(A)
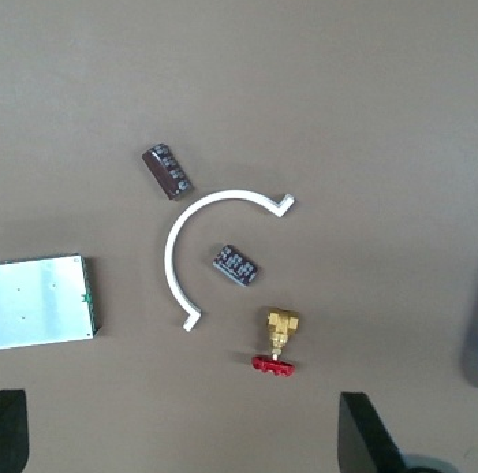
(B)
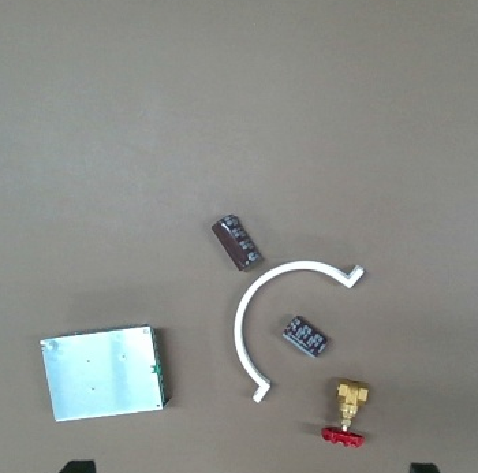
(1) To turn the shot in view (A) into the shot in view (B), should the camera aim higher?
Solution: yes
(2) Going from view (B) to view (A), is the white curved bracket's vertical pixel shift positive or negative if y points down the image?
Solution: negative
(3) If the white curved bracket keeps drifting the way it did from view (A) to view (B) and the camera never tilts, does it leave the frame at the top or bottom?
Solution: bottom
